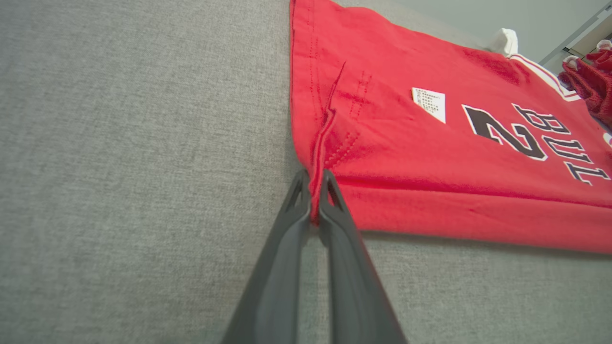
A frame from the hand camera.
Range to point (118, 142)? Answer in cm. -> 10
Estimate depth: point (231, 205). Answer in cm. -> 10
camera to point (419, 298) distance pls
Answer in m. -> 0.11
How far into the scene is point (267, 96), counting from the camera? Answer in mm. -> 134
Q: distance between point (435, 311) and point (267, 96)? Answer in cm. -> 15
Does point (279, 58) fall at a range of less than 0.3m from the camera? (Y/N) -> Y
